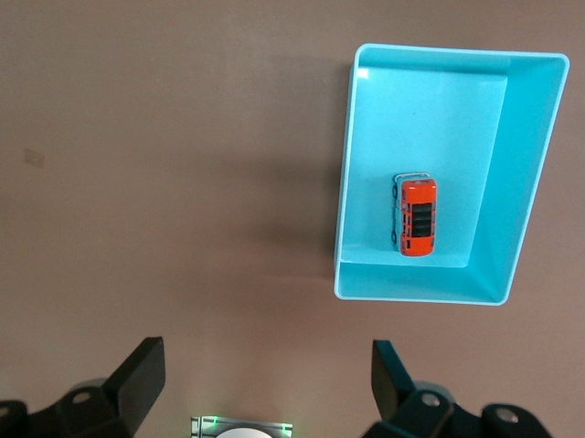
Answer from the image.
- Would you say the box @ x=458, y=119 sits under 1000 millimetres away from the camera?
- yes
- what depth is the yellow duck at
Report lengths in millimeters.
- not in this picture
- Locate the bus and estimate the distance from the camera (millimeters).
- x=416, y=217, 490 millimetres
